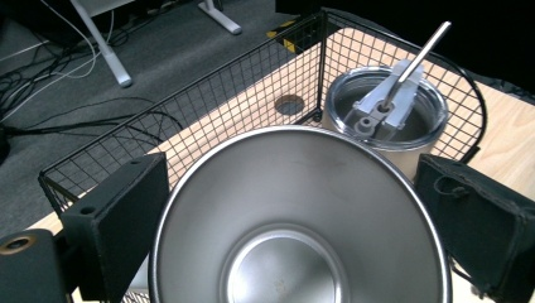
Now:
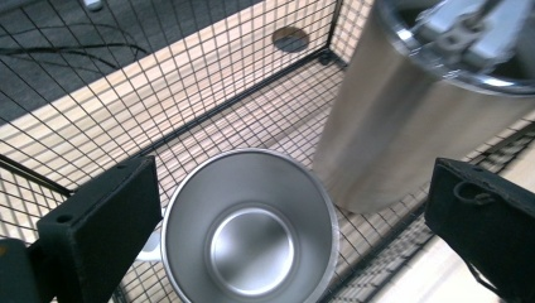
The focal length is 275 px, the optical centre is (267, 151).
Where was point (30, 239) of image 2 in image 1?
hidden
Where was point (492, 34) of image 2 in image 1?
[394, 112]
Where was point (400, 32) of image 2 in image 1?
[337, 120]
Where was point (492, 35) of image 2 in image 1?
[394, 113]
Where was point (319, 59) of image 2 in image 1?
[313, 118]
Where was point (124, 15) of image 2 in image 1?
[150, 88]
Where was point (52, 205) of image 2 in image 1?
hidden
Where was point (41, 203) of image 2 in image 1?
hidden
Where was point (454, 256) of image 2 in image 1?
hidden
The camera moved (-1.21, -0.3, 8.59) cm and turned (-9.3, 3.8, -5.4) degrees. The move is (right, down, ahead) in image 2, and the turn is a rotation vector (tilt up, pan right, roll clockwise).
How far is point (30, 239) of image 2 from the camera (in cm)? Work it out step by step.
In image 1: hidden, so can't triangulate
Depth by eye ~ 23.7 cm
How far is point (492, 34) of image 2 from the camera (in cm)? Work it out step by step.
In image 1: (394, 112)
Lens distortion: small
Corrected for the turn = (394, 112) rotated by (9.3, -3.8, 5.4) degrees = (381, 78)
Shift in x = 381 - 492 = -111 px
Pixels from centre = 381 - 267 = 114 px
Depth = (focal length * move right - pixels from centre * move ahead) / shift = (275 * (-1.21) - 114 * 8.59) / (-111) = (-332.75 - 979.26) / (-111) = -1312.01 / (-111) = 11.8 cm
